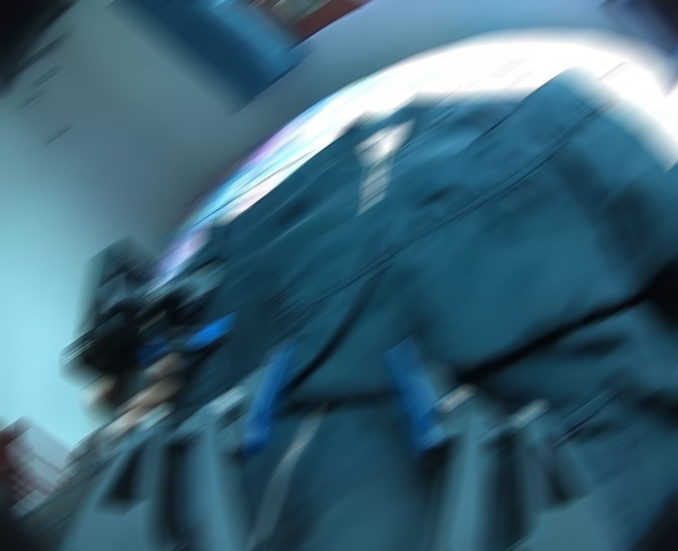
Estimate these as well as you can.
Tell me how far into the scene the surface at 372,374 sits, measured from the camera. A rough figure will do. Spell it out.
Twelve centimetres
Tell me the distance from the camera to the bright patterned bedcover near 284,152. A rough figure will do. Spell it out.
Forty-eight centimetres
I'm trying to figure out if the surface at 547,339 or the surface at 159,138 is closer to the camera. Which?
The surface at 547,339
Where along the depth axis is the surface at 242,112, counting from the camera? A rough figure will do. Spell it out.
Seventy-eight centimetres
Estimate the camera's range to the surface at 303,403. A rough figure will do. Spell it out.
Fourteen centimetres
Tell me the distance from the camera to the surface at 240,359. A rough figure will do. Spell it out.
Eighteen centimetres
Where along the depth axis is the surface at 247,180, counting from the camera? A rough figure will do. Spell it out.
Fifty-four centimetres
